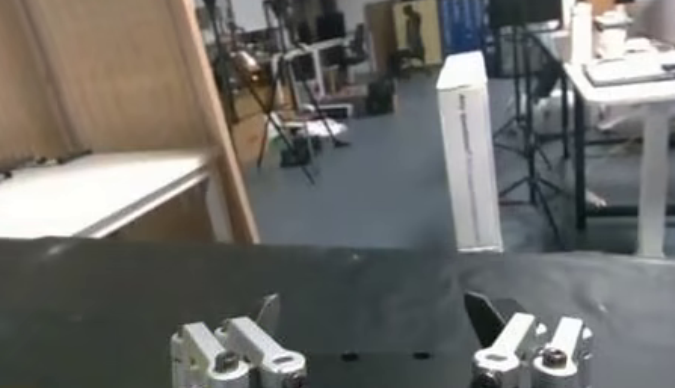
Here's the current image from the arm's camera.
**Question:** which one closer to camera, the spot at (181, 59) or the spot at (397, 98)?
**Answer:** the spot at (181, 59)

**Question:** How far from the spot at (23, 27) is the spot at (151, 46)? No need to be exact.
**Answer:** 0.9 meters

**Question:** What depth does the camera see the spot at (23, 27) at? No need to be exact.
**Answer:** 2.1 meters

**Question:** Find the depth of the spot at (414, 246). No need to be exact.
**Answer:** 2.4 meters

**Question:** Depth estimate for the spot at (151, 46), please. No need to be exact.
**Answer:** 1.6 meters

